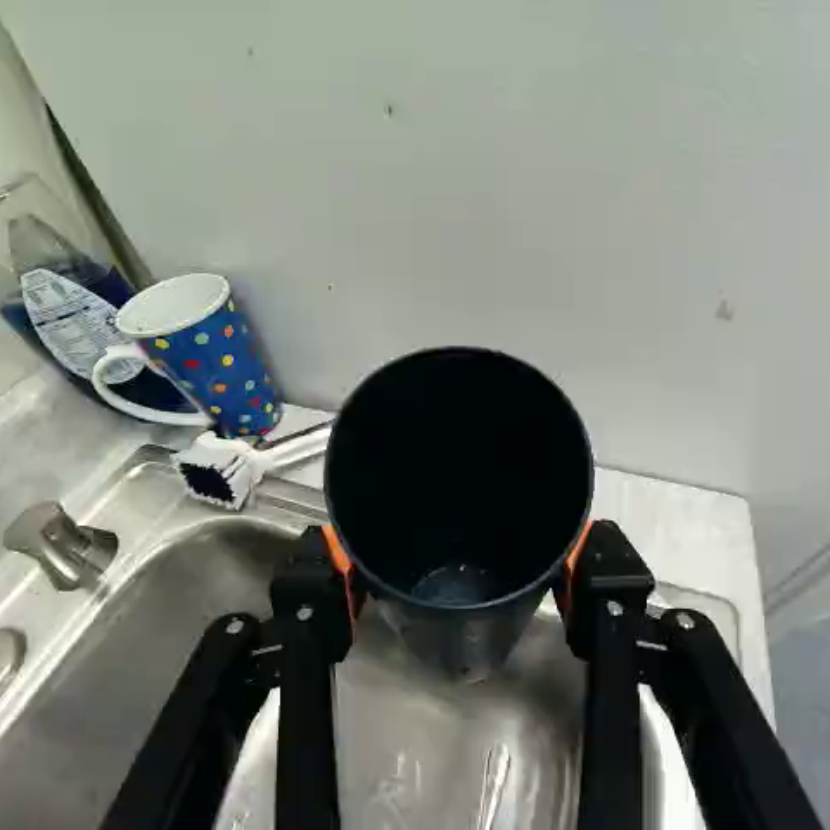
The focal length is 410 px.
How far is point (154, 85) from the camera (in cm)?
25.9
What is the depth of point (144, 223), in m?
0.349
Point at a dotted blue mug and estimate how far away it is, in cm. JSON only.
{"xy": [184, 324], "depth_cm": 31.3}
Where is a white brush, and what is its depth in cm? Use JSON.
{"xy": [222, 471], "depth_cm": 33.8}
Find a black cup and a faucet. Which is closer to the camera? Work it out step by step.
Black cup: at (460, 462), depth ≈ 19.0 cm
Faucet: at (42, 540), depth ≈ 28.0 cm
Compare the depths: 19.0 < 28.0
Closer to the camera: black cup
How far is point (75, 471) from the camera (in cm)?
39.4
